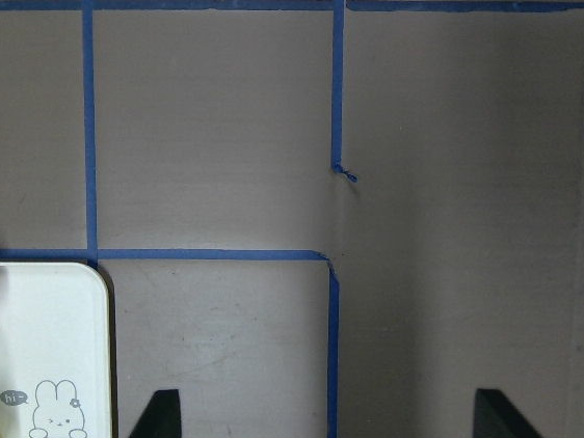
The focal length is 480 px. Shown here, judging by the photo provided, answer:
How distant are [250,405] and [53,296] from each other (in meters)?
0.225

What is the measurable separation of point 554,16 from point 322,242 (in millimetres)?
308

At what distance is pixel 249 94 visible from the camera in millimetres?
466

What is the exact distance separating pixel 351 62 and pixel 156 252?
26.5 centimetres

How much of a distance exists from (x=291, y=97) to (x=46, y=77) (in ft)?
0.779

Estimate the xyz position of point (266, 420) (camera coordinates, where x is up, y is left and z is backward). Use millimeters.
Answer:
(-205, 26, -486)

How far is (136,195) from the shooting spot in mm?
474

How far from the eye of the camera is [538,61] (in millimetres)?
461

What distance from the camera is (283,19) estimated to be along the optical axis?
462 mm

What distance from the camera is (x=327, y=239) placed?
47.3 centimetres

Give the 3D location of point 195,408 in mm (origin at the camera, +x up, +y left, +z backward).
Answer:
(-192, 97, -486)

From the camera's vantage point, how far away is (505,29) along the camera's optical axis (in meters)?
0.460

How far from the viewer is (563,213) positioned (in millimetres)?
469

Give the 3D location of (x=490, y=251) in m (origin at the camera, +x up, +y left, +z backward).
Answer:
(-0.032, -0.195, -0.472)

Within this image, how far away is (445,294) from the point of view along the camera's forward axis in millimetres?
475

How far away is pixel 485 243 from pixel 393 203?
0.099 m

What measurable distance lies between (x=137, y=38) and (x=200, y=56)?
62 mm

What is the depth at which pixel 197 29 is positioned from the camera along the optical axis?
0.463 metres
